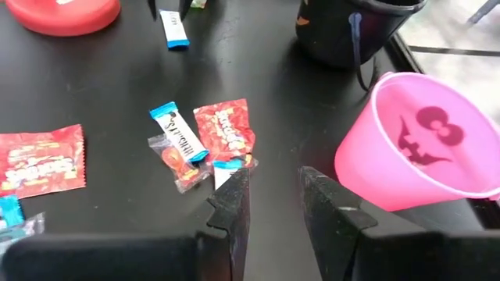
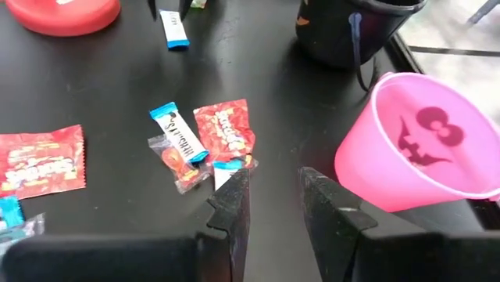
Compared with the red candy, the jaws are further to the right in the image.
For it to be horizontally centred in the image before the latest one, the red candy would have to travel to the right.
